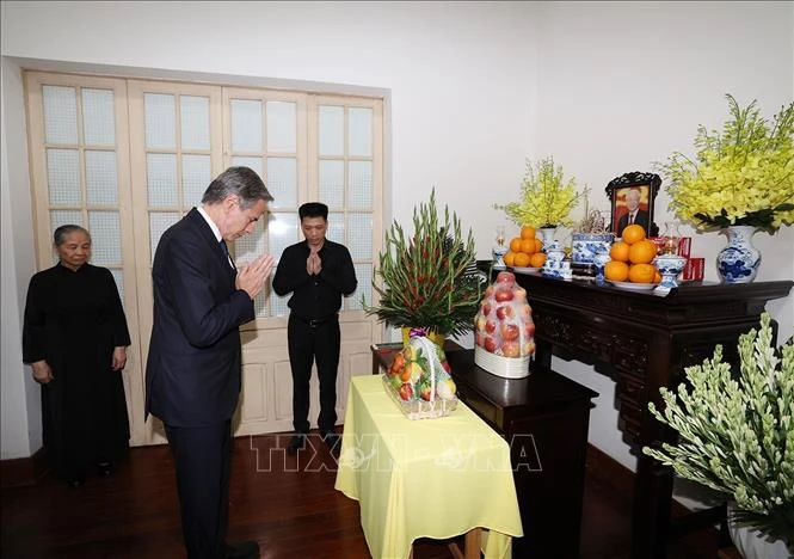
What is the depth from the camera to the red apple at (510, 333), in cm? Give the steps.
Edges: (510, 323), (510, 342)
Real size across the view ≈ 8.3 cm
Size in pixels = 342 − 323 = 19 px
Focal length ≈ 450 px
Depth = focal length × real size / size in pixels = 450 × 8.3 / 19 = 196.6 cm
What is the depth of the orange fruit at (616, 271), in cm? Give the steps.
Edges: (604, 271), (628, 271)
Real size across the view ≈ 10.3 cm
Size in pixels = 628 − 604 = 24 px
Depth = focal length × real size / size in pixels = 450 × 10.3 / 24 = 193.1 cm
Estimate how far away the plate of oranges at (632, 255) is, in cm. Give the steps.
Edges: (634, 224), (634, 284)
Real size across the view ≈ 24.5 cm
Size in pixels = 284 − 224 = 60 px
Depth = focal length × real size / size in pixels = 450 × 24.5 / 60 = 183.8 cm
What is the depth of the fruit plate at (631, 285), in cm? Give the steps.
Edges: (607, 283), (655, 287)
Real size across the view ≈ 19.6 cm
Size in pixels = √((655 − 607)² + (287 − 283)²) = 48 px
Depth = focal length × real size / size in pixels = 450 × 19.6 / 48 = 183.8 cm
